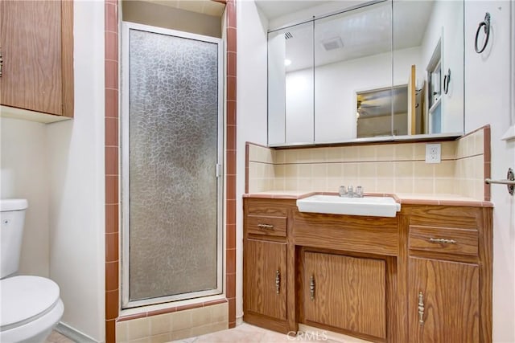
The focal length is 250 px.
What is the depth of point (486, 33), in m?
1.14
